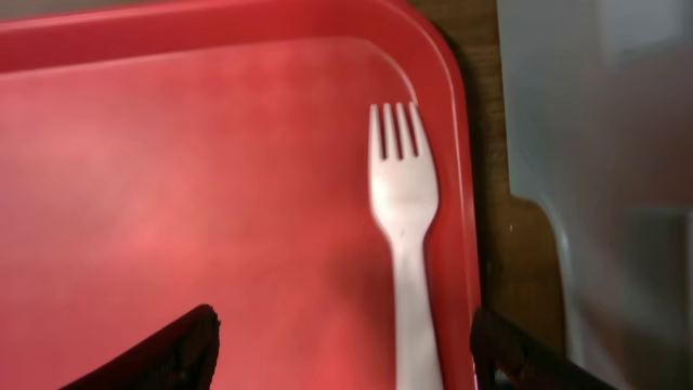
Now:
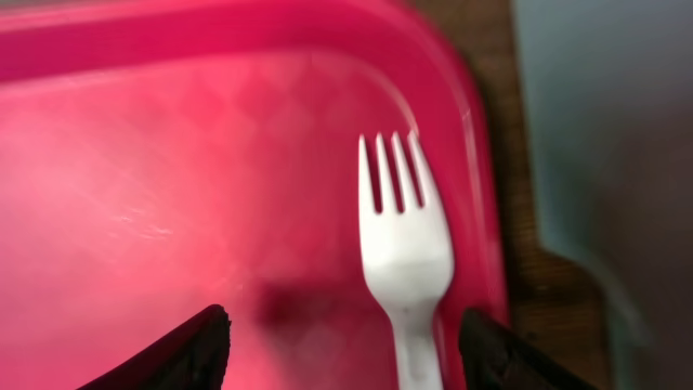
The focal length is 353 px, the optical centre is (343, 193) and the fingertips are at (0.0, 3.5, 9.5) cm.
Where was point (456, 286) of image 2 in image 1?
[441, 218]
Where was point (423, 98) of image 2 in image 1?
[422, 75]
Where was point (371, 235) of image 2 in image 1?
[378, 176]
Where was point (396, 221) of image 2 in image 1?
[397, 165]
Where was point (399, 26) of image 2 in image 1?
[403, 19]
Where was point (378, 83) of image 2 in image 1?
[388, 63]
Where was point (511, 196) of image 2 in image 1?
[488, 155]
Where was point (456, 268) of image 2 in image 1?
[441, 201]
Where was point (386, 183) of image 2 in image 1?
[391, 139]
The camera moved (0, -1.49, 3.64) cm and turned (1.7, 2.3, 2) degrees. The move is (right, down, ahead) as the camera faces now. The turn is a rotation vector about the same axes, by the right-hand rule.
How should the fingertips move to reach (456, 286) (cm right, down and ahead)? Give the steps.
In image 1: (441, 218)
Lens distortion: small
Corrected for the turn = (441, 218) rotated by (-1.7, -2.3, -2) degrees = (427, 225)
Disparity in y = 225 - 286 = -61 px
Pixels from centre = 225 - 193 = 32 px
Depth = (focal length * move down - pixels from centre * move ahead) / disparity = (353 * (-1.49) - 32 * 3.64) / (-61) = (-525.97 - 116.48) / (-61) = -642.45 / (-61) = 10.5 cm
Right of the camera = (x - centre x) * depth / focal length = (456 - 343) * 10.5 / 353 = 3.4 cm
Down from the camera = (y - centre y) * depth / focal length = (286 - 193) * 10.5 / 353 = 2.8 cm
Offset = (right, down, depth) - fingertips = (3.4, 2.8, 10.5) - (0.0, 3.5, 9.5) = (3.4, -0.7, 1.0) cm
If I closed now, would that point be between the fingertips? maybe
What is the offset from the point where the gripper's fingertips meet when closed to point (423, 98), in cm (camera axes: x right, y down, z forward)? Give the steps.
In image 1: (422, 75)
Lens distortion: small
Corrected for the turn = (422, 75) rotated by (-1.7, -2.3, -2) degrees = (403, 85)
Disparity in x = 403 - 423 = -20 px
Pixels from centre = 403 - 343 = 60 px
Depth = (focal length * move right - pixels from centre * move ahead) / disparity = (353 * 0 - 60 * 3.64) / (-20) = (0 - 218.4) / (-20) = -218.4 / (-20) = 10.9 cm
Right of the camera = (x - centre x) * depth / focal length = (423 - 343) * 10.9 / 353 = 2.5 cm
Down from the camera = (y - centre y) * depth / focal length = (98 - 193) * 10.9 / 353 = -2.9 cm
Offset = (right, down, depth) - fingertips = (2.5, -2.9, 10.9) - (0.0, 3.5, 9.5) = (2.5, -6.4, 1.4) cm
If I closed now, would that point be between the fingertips? no
